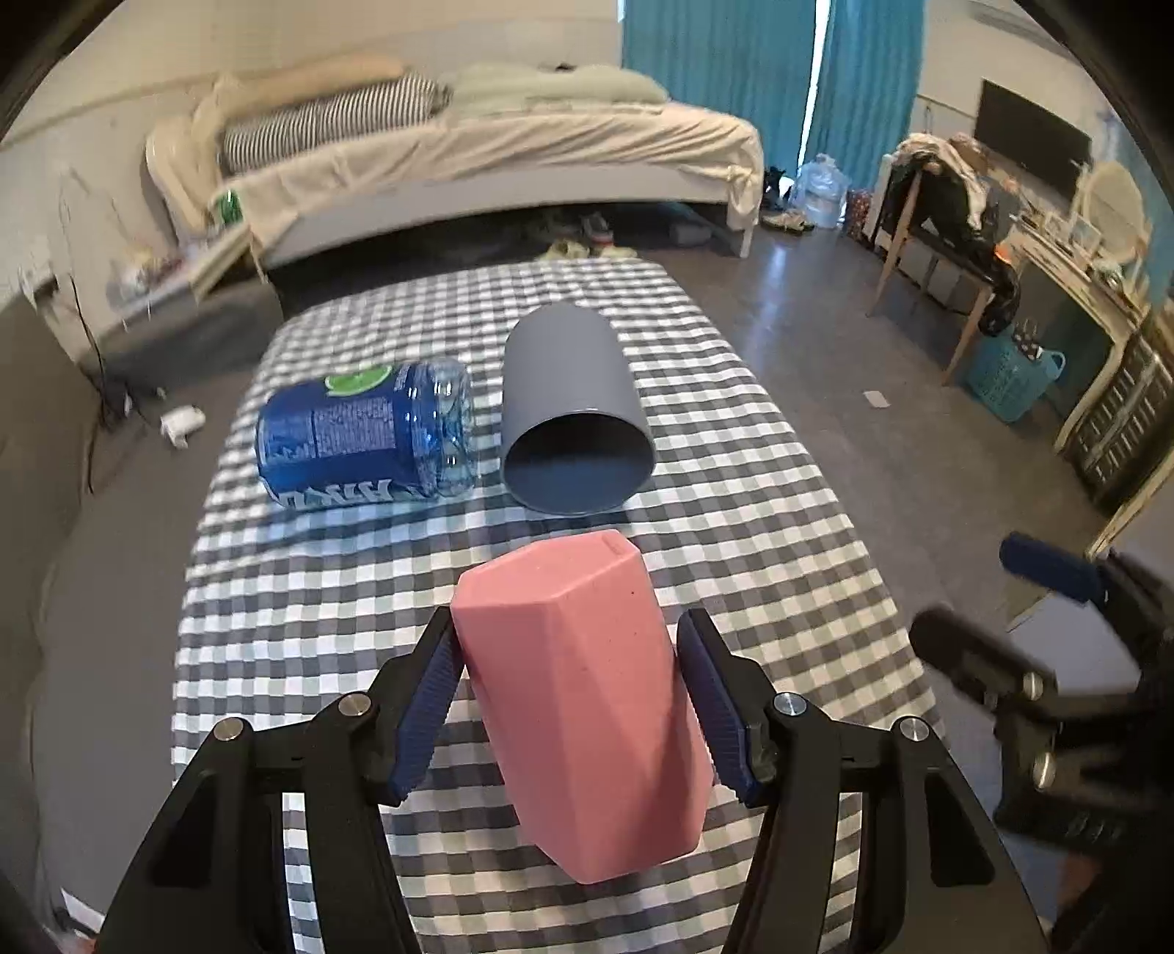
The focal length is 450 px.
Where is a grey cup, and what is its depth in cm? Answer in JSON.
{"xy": [577, 439], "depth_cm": 24.9}
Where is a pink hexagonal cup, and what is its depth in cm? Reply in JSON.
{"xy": [593, 730], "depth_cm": 9.1}
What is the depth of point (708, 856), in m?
0.131
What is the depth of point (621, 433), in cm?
22.9
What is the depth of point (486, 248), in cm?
157.8
